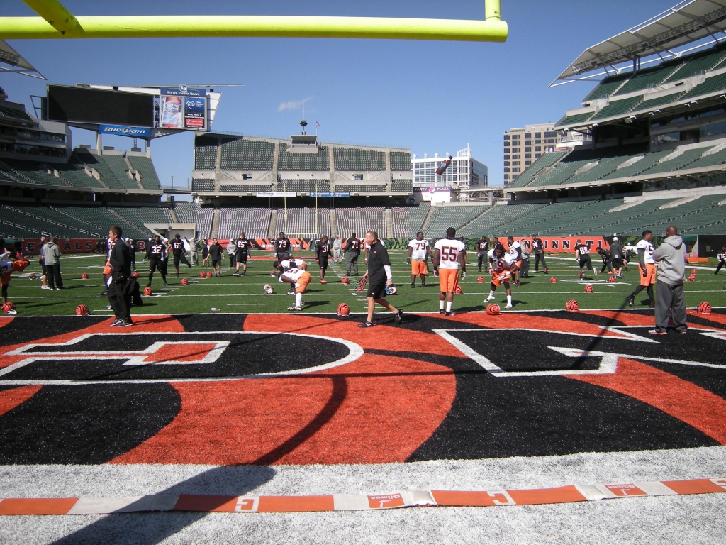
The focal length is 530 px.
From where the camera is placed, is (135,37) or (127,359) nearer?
(135,37)

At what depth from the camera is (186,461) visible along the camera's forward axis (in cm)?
410

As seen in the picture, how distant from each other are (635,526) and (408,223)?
60.5 m

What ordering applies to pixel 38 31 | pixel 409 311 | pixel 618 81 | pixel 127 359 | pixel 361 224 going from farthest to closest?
pixel 361 224 → pixel 618 81 → pixel 409 311 → pixel 127 359 → pixel 38 31

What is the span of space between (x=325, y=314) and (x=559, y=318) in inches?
197

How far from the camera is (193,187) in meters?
64.9

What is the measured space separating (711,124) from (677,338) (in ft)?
143

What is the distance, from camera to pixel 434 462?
4086 millimetres

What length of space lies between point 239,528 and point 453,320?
319 inches

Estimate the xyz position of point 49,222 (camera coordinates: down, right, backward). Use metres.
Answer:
(-4.62, -29.01, -48.78)

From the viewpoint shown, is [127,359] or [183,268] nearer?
[127,359]

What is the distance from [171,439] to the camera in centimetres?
455

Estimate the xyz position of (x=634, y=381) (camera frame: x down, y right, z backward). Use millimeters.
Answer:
(1296, 3237, -6281)

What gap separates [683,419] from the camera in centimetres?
502

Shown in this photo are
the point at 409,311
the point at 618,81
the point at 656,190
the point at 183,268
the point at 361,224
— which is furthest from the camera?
the point at 361,224

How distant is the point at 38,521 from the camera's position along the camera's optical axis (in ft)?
10.7

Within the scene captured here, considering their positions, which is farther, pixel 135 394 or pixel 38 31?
pixel 135 394

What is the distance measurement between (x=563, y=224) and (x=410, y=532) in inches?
1877

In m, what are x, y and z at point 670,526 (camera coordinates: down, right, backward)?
(1.54, 1.87, -3.21)

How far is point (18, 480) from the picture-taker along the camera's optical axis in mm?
3781

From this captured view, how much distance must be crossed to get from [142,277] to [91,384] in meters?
17.0

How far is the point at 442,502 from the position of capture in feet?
11.4

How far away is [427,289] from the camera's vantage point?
1708 centimetres
